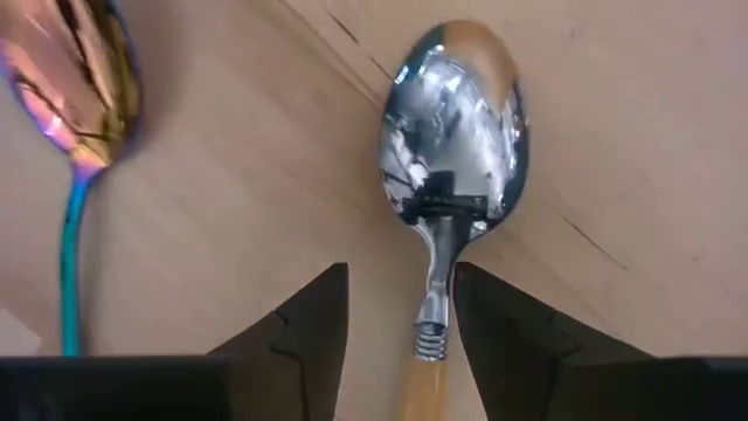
[request] Check the distance from my fingertips to the rainbow-tinted spoon at pixel (70, 81). Round it.
[reply] 10 centimeters
[request] How do I reposition the tool tip sideways and up or down so it's aimed at the shiny spoon at pixel (454, 129)? Round it.
[reply] Right 1 centimeter, then up 4 centimeters
